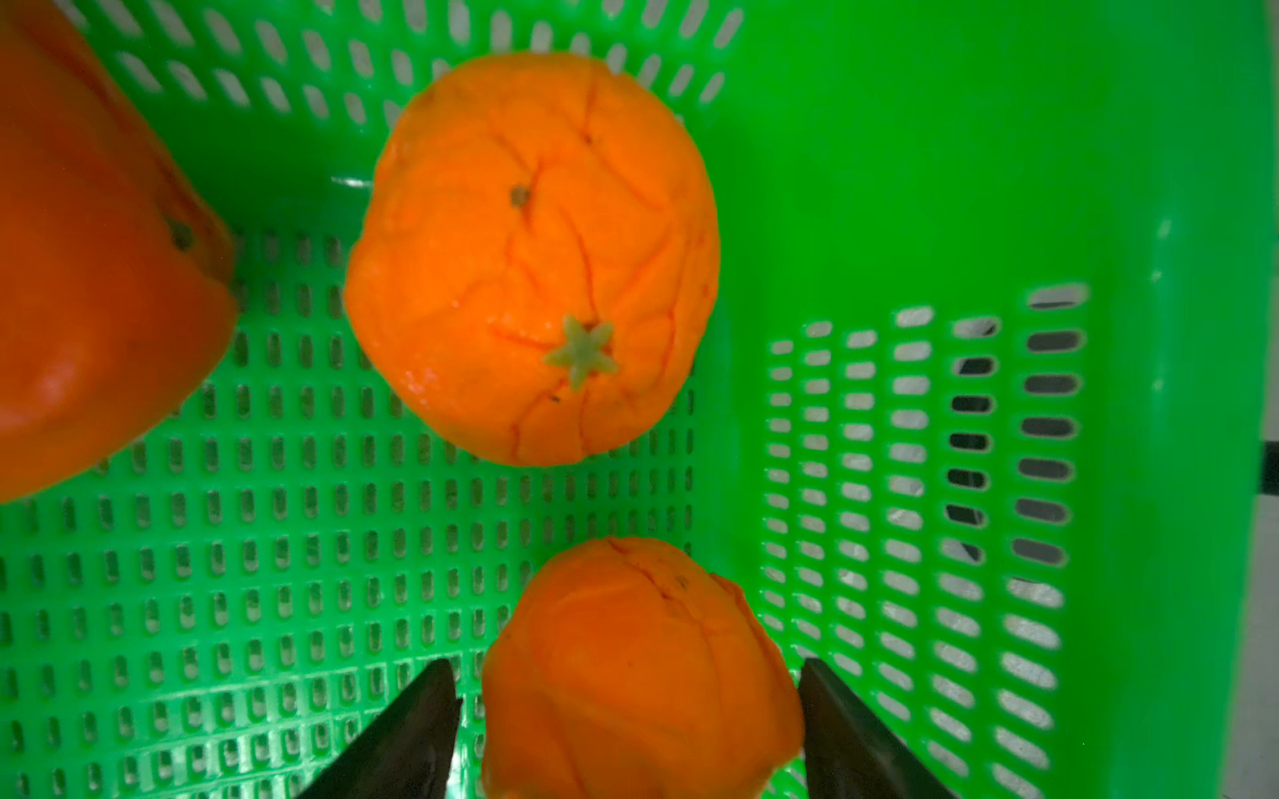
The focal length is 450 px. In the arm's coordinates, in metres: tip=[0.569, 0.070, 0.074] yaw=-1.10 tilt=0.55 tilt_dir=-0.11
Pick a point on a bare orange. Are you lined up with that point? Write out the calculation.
Bare orange: pixel (643, 608)
Going straight down, the gripper lands at: (622, 679)
Gap right in the image ≈ 0.001 m
Gap up in the image ≈ 0.017 m
Image right, in the arm's axes = (cos(yaw), sin(yaw)) = (cos(-1.10), sin(-1.10)) = (0.454, -0.891)
Image up, in the arm's axes = (-sin(yaw), cos(yaw)) = (0.891, 0.454)
Move = gap right * image right + gap up * image up = 0.001 * (0.454, -0.891) + 0.017 * (0.891, 0.454) = (0.016, 0.007) m
New position = tip + move = (0.569, 0.070) + (0.016, 0.007) = (0.585, 0.077) m
Distance to move = sqrt(0.016^2 + 0.007^2) = 0.017 m
Lined up (within 0.02 m)? 0.017 < 0.02, so yes
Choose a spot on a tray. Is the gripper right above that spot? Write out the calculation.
Tray: pixel (900, 172)
Going straight down, the gripper lands at: (622, 679)
Gap right in the image ≈ 0.049 m
Gap up in the image ≈ 0.098 m
Image right, in the arm's axes = (cos(yaw), sin(yaw)) = (cos(-1.10), sin(-1.10)) = (0.454, -0.891)
Image up, in the arm's axes = (-sin(yaw), cos(yaw)) = (0.891, 0.454)
Move = gap right * image right + gap up * image up = 0.049 * (0.454, -0.891) + 0.098 * (0.891, 0.454) = (0.110, 0.001) m
New position = tip + move = (0.569, 0.070) + (0.110, 0.001) = (0.679, 0.071) m
Distance to move = sqrt(0.110^2 + 0.001^2) = 0.110 m
Lined up (within 0.02 m)? 0.110 >= 0.02, so no
